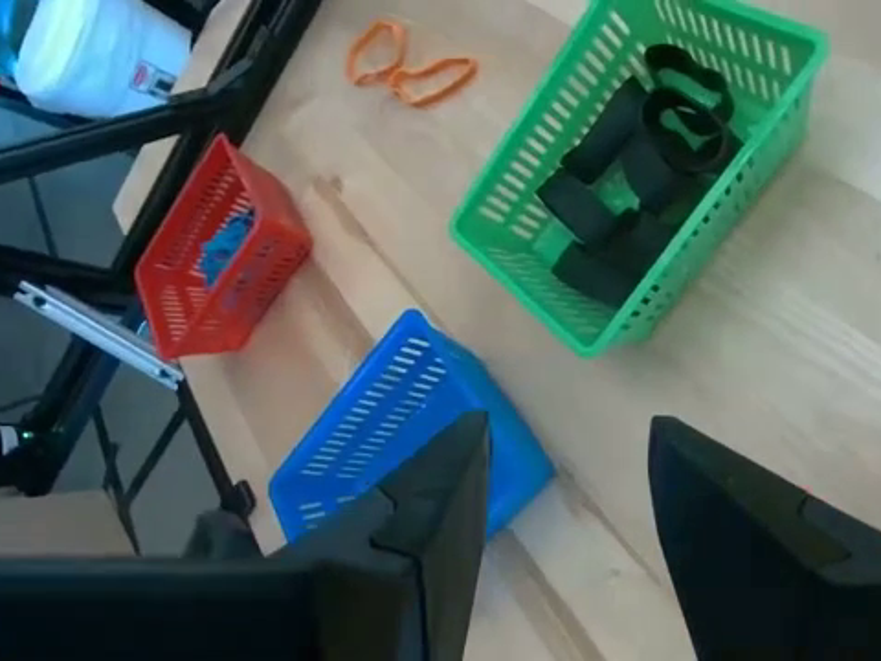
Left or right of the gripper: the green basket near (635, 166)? right
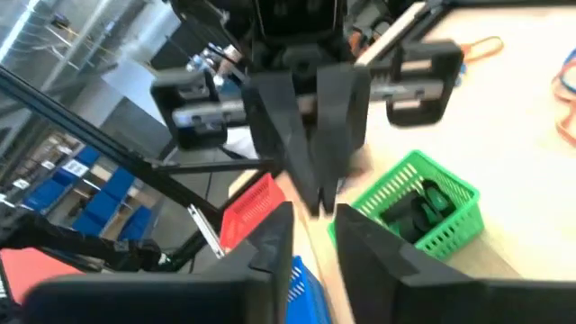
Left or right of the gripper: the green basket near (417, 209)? right
